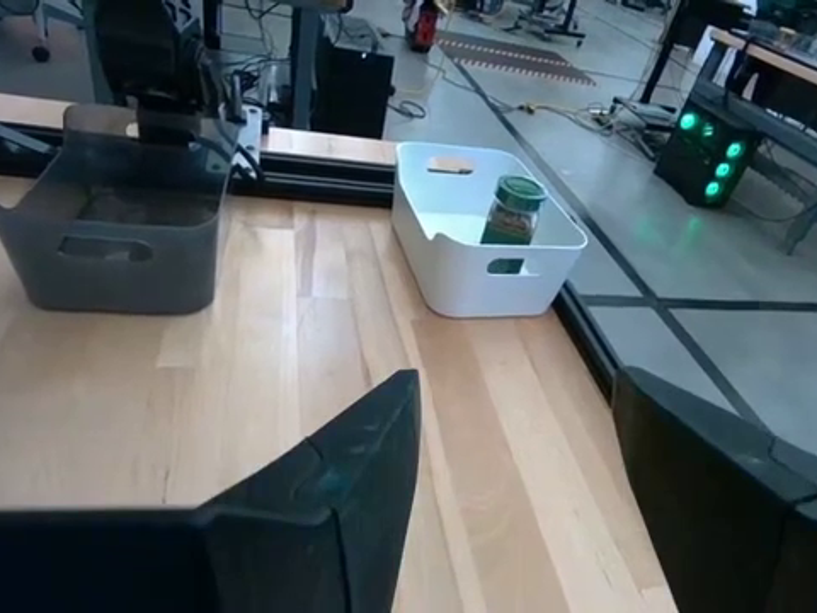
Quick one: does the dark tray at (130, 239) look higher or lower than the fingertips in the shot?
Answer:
The dark tray at (130, 239) is higher in the shot.
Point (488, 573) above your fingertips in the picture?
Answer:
No.
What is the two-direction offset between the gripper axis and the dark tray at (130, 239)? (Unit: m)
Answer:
It's 0.226 m left and 0.028 m down.
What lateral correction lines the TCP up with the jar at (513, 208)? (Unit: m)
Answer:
That's 0.034 m right.
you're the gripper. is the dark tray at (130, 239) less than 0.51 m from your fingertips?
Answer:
Yes
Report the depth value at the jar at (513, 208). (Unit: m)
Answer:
About 0.462 m.
